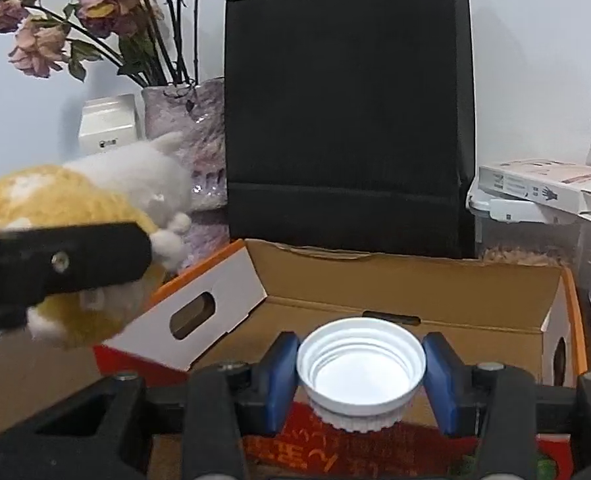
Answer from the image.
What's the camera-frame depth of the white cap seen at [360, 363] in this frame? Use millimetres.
128 millimeters
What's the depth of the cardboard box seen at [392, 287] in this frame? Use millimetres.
463 millimeters
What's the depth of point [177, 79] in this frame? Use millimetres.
517 millimeters
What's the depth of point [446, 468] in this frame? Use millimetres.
232 millimeters
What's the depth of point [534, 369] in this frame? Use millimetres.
364 millimeters
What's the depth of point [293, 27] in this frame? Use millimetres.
451 millimeters
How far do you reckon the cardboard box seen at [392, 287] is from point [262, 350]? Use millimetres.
138 millimeters
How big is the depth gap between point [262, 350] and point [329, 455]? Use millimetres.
177 millimeters
